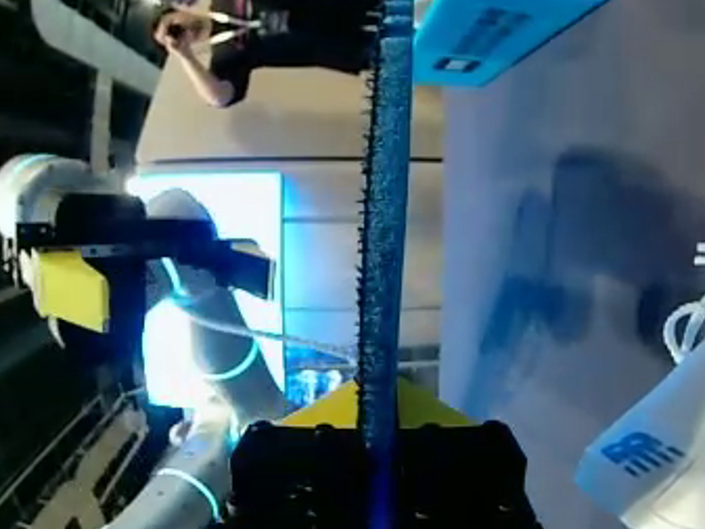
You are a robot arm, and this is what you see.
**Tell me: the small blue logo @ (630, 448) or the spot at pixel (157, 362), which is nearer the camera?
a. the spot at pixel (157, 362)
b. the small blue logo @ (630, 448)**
b

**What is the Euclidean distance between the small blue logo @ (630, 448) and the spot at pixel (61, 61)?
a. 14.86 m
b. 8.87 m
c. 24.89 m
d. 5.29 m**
d

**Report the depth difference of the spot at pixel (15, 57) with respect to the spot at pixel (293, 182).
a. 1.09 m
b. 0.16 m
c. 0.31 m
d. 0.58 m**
a

